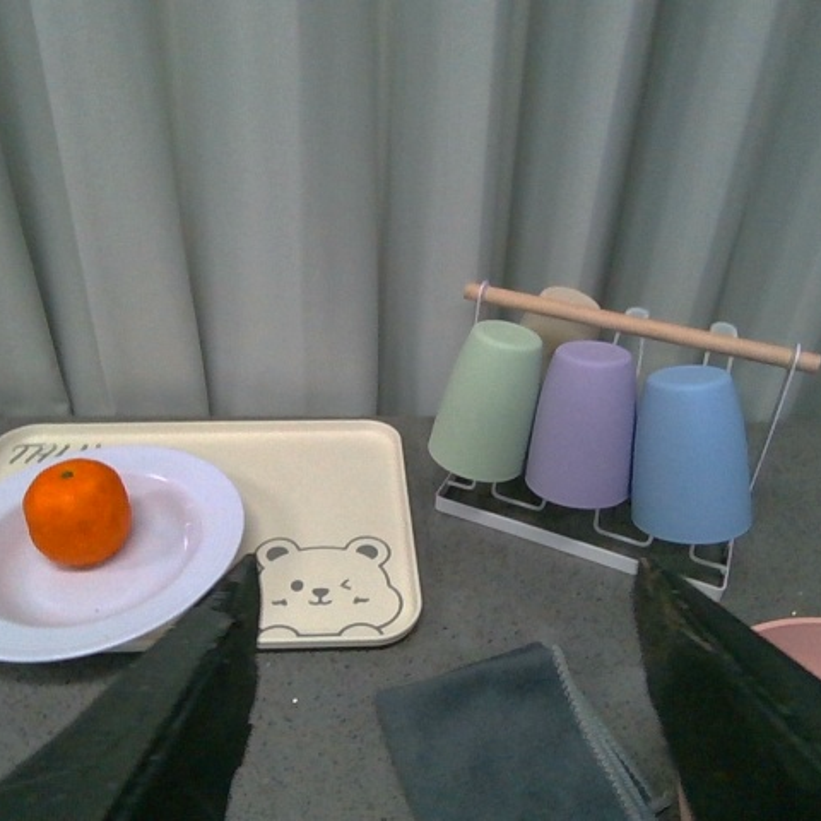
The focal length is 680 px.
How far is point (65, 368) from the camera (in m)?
0.699
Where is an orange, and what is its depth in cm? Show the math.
Pixel: (76, 505)
Edge pixels: (61, 461), (95, 564)
Span in pixels = sqrt((95 - 61)^2 + (564 - 461)^2) = 108 px
Actual span ≈ 7.9 cm
Distance = focal length * actual span / span in pixels = 680 * 7.9 / 108 = 49.7 cm
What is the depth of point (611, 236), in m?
0.658
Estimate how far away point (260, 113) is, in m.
0.554
